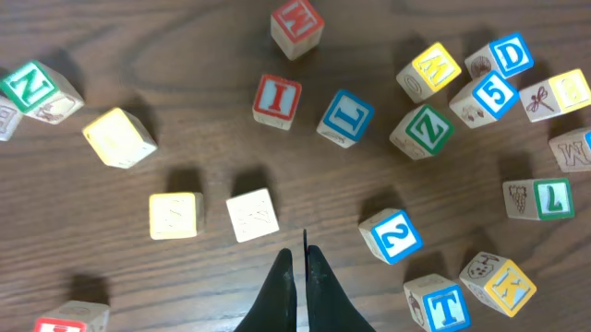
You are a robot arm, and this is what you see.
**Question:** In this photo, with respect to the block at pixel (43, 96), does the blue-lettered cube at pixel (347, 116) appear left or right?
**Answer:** Right

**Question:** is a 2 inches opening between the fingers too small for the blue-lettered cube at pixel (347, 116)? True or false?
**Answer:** False

